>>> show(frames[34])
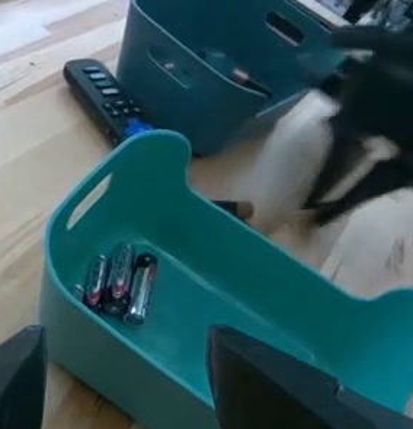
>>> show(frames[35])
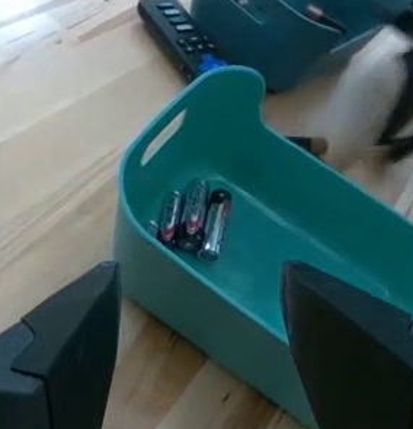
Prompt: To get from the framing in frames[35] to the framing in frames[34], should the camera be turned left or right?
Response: Right

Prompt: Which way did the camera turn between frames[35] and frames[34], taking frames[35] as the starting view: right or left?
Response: Right

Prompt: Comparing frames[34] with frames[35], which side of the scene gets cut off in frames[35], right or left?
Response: Right

